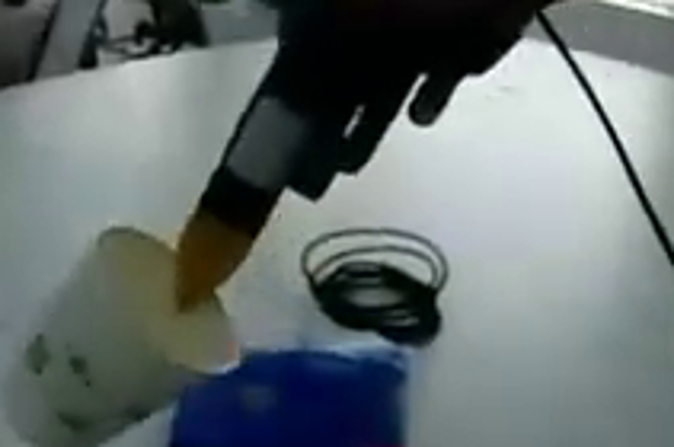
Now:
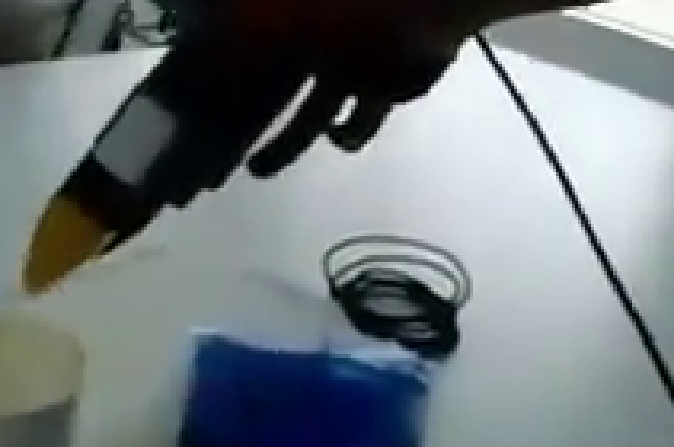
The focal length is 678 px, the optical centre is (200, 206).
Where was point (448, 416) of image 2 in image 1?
[431, 400]
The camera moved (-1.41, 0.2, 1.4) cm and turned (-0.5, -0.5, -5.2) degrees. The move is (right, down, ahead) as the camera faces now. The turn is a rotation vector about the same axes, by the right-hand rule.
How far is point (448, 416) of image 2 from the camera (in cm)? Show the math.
Same point in image 1: (431, 400)
Lens distortion: too large to triangulate
Estimated depth ≈ 37.0 cm
